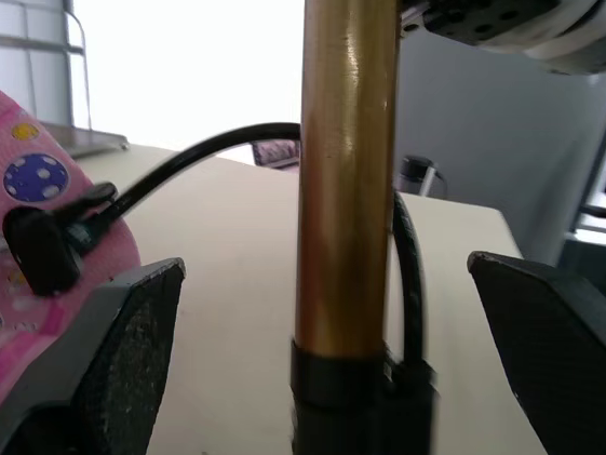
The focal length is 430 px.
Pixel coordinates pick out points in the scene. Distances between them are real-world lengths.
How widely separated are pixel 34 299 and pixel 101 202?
1.76 inches

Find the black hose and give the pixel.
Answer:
[213,146]

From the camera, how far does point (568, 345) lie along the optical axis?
6.5 centimetres

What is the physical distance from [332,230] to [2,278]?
0.400 ft

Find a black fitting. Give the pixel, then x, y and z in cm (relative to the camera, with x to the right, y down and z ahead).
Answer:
(42,246), at (-8.6, 0.6, 13.8)

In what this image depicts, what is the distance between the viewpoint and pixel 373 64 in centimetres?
9.5

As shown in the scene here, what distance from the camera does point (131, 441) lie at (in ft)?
0.208

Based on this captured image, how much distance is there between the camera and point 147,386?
7.1cm

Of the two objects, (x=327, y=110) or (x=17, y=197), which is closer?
(x=327, y=110)

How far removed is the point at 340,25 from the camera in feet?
0.310

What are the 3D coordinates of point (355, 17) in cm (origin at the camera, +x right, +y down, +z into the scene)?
(1.2, -4.6, 9.4)

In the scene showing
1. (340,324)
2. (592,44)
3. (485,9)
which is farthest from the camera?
(592,44)

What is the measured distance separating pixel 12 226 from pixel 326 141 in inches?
4.32

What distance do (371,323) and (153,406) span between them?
4.4cm

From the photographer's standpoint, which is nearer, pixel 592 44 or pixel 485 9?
pixel 485 9

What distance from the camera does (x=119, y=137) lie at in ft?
2.163

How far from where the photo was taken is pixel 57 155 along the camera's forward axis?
7.15 inches

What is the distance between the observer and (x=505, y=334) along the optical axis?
84mm

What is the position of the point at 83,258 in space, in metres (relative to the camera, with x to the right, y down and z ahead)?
(-0.081, 0.012, 0.153)
